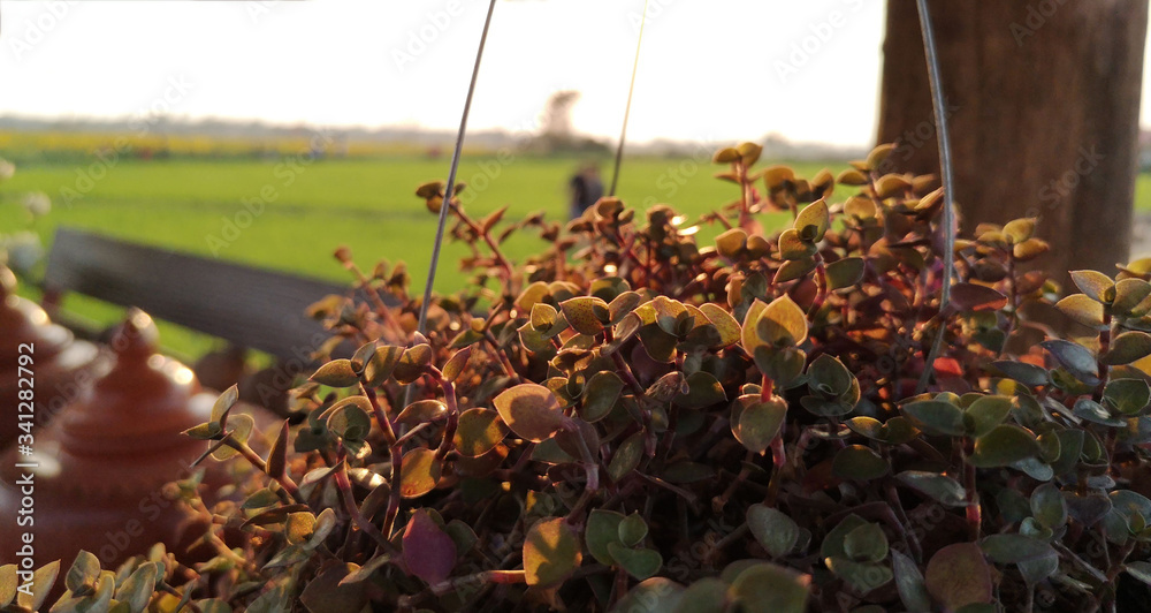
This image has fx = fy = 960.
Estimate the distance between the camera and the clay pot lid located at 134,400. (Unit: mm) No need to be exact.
871 millimetres
